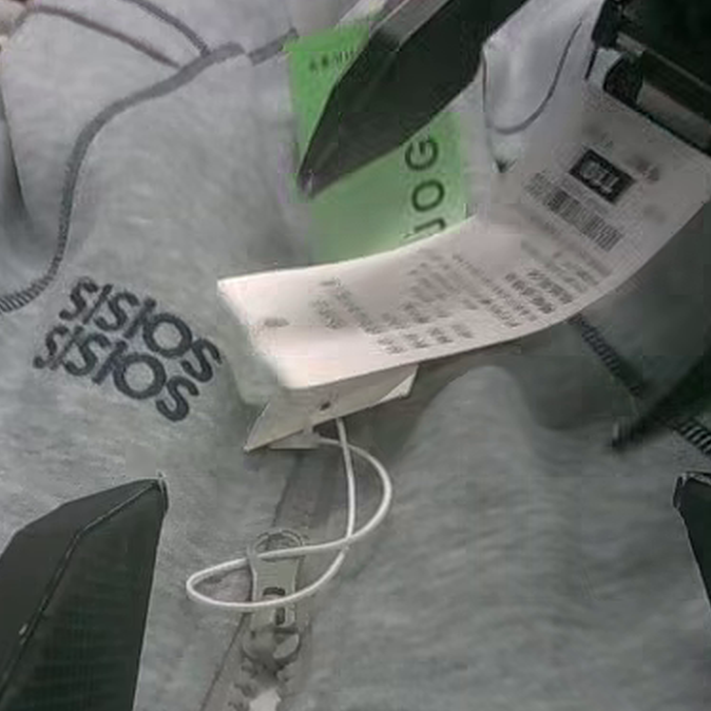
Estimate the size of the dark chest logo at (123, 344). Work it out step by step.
True size ≈ 3.3 cm
Edge pixels: (59, 318), (211, 379)
Apparent size = √((211 − 59)² + (379 − 318)²) = 164 px
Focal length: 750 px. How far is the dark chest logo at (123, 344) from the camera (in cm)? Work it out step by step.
Distance = focal length × true size ÷ apparent size = 750 × 3.3 ÷ 164 = 15.1 cm
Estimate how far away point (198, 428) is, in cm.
14.9
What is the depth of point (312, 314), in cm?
15.2
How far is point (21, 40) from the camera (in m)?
0.207
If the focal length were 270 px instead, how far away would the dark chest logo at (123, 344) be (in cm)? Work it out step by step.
Distance = focal length × true size ÷ apparent size = 270 × 3.3 ÷ 164 = 5.4 cm
